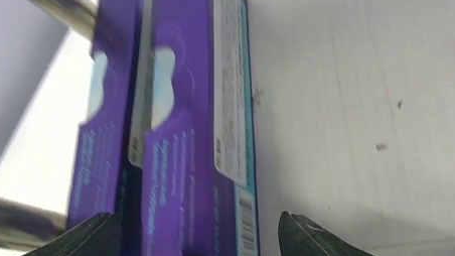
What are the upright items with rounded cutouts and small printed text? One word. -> Boxes
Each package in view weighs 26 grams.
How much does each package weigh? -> 26 grams
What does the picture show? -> Two purple boxes stand side by side next to a pale, scuffed surface, with dark gripper tips at the bottom edge.
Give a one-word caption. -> Packaging
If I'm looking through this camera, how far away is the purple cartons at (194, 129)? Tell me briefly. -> 17.3 cm, roughly.
